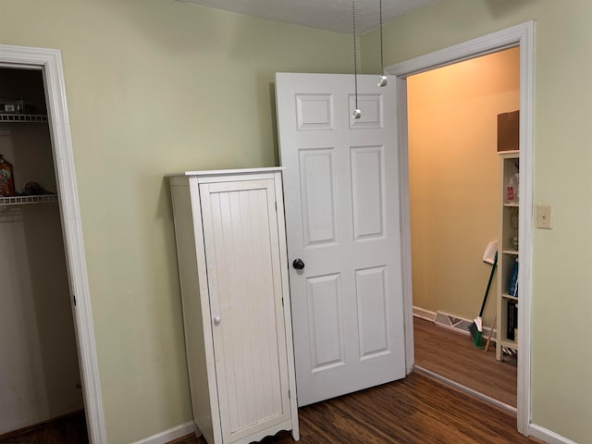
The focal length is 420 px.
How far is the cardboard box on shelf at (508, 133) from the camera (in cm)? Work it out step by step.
Edge pixels: (508, 112), (508, 151)
True size ≈ 27.3 cm
Size in pixels = 151 - 112 = 39 px
Depth = focal length * true size / size in pixels = 420 * 27.3 / 39 = 294.0 cm
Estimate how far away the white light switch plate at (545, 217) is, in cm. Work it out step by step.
Edge pixels: (544, 204), (544, 229)
True size ≈ 12.0 cm
Size in pixels = 229 - 204 = 25 px
Depth = focal length * true size / size in pixels = 420 * 12.0 / 25 = 201.6 cm
